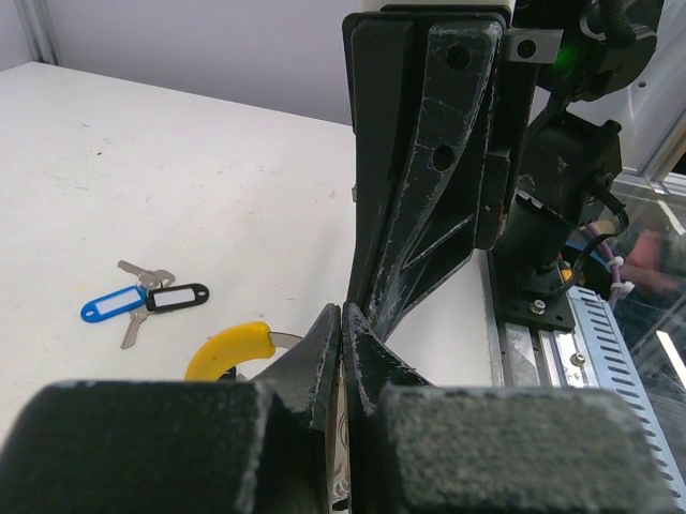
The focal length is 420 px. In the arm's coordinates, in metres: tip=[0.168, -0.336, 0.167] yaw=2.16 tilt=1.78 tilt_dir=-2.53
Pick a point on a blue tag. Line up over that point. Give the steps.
Blue tag: pixel (130, 299)
Spot straight below the gripper: (312, 493)
Gap right in the image ≈ -0.151 m
Gap up in the image ≈ 0.129 m
Image right, in the arm's axes = (cos(yaw), sin(yaw)) = (cos(2.16), sin(2.16)) = (-0.556, 0.831)
Image up, in the arm's axes = (-sin(yaw), cos(yaw)) = (-0.831, -0.556)
Move = gap right * image right + gap up * image up = -0.151 * (-0.556, 0.831) + 0.129 * (-0.831, -0.556) = (-0.023, -0.197) m
Target = tip + move = (0.168, -0.336) + (-0.023, -0.197) = (0.145, -0.533) m
Distance to move = sqrt((-0.023)^2 + (-0.197)^2) = 0.198 m
Already lined up (within 0.02 m)? 0.198 >= 0.02, so no
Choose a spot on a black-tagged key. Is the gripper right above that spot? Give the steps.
Black-tagged key: pixel (179, 297)
Spot straight below the gripper: (312, 493)
Gap right in the image ≈ -0.114 m
Gap up in the image ≈ 0.135 m
Image right, in the arm's axes = (cos(yaw), sin(yaw)) = (cos(2.16), sin(2.16)) = (-0.556, 0.831)
Image up, in the arm's axes = (-sin(yaw), cos(yaw)) = (-0.831, -0.556)
Move = gap right * image right + gap up * image up = -0.114 * (-0.556, 0.831) + 0.135 * (-0.831, -0.556) = (-0.049, -0.170) m
Target = tip + move = (0.168, -0.336) + (-0.049, -0.170) = (0.119, -0.506) m
Distance to move = sqrt((-0.049)^2 + (-0.170)^2) = 0.177 m
Lined up (within 0.02 m)? 0.177 >= 0.02, so no
